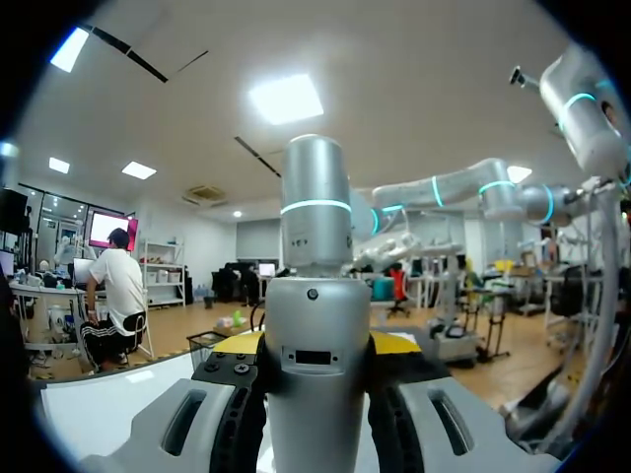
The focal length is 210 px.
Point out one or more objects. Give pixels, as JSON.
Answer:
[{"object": "probe", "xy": [315, 325]}]

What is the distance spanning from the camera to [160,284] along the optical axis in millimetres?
3447

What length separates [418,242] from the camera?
1.51 meters

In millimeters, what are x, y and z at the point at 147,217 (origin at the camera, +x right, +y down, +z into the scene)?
(-3978, -615, 3542)

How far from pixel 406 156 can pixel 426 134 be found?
609mm

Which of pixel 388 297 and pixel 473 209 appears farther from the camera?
pixel 473 209

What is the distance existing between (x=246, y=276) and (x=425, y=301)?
14.724ft

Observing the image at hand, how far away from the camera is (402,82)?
139.5cm

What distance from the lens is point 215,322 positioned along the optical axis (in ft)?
10.25

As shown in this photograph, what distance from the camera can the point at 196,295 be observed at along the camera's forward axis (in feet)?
15.36

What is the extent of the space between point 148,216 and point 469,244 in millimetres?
7257

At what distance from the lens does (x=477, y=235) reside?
3690 millimetres

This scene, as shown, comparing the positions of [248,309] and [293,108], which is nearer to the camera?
[293,108]

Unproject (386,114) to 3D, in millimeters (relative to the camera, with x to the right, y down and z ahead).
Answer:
(735, -1439, 1918)

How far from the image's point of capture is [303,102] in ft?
5.65

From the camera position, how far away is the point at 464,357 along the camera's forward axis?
4.808 feet

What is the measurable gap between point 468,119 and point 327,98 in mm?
1666

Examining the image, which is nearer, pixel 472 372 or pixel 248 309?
pixel 472 372
